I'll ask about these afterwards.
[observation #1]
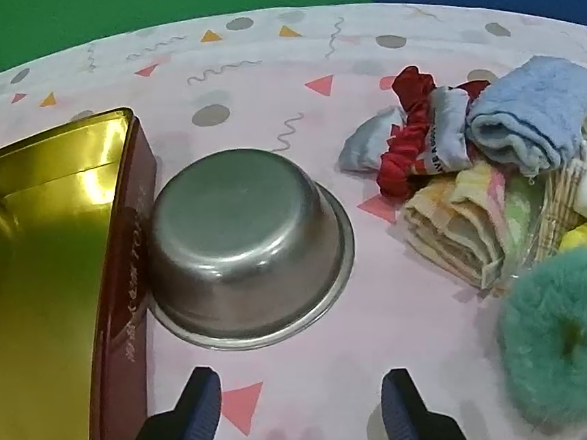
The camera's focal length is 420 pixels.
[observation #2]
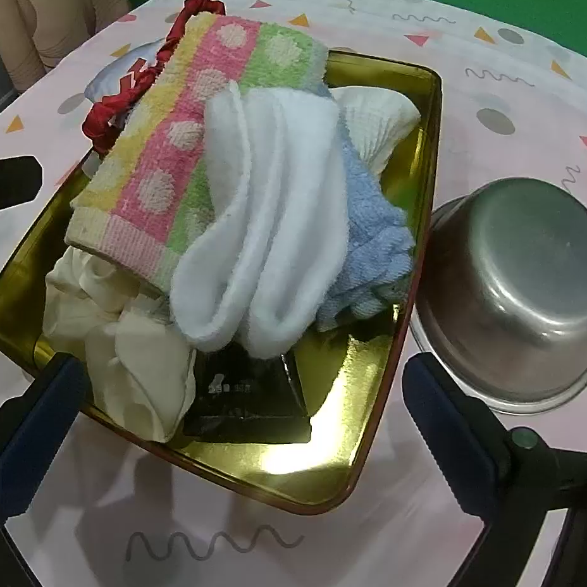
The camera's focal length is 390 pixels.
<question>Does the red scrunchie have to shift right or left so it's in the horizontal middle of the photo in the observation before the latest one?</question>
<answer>Left</answer>
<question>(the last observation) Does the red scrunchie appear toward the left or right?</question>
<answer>Left</answer>
